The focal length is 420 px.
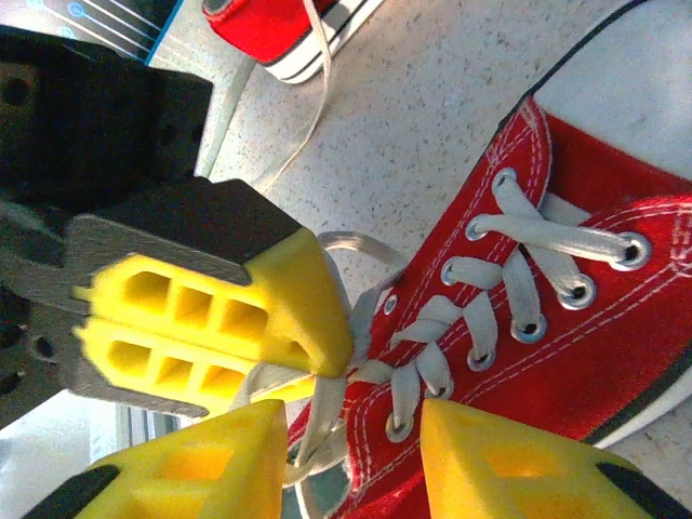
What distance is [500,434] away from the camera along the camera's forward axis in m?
0.072

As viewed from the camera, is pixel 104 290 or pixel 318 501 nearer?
pixel 104 290

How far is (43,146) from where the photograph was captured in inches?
4.04

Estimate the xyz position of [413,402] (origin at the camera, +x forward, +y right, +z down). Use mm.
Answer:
(112, 17, 37)

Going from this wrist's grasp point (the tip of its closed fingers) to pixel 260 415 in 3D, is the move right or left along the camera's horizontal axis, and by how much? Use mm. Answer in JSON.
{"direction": "left", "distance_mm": 18}

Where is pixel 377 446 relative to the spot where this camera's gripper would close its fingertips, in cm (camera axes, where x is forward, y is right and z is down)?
(2.0, 0.7, 1.4)

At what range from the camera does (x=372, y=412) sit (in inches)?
4.45

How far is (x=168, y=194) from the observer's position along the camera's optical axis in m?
0.106

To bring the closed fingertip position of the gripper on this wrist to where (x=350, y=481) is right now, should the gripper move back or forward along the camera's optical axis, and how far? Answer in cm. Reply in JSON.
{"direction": "forward", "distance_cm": 2.3}

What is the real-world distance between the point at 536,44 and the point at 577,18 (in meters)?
0.017

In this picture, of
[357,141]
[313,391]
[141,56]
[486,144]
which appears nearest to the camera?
[313,391]

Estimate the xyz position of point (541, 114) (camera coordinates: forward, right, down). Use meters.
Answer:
(0.125, 0.058, -0.045)

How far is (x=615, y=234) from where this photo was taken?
0.351 feet

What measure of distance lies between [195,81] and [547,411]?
14.1 cm

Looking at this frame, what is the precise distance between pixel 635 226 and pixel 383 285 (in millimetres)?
74

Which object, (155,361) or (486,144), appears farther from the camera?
(486,144)

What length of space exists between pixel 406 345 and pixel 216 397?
54 millimetres

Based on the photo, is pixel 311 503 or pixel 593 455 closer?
pixel 593 455

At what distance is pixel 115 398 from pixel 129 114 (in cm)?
7.7

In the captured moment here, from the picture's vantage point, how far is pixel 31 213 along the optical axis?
0.299 feet

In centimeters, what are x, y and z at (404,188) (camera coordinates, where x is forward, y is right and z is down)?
(21.2, 2.9, -3.8)

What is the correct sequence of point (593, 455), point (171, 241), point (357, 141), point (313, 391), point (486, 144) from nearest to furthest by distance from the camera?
point (593, 455), point (171, 241), point (313, 391), point (486, 144), point (357, 141)

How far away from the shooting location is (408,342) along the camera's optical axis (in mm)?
123

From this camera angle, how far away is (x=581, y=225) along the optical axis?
112 millimetres

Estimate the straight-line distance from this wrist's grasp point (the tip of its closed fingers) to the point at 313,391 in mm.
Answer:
21

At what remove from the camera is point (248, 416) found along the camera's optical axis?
3.19 inches

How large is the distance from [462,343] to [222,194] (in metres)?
0.078
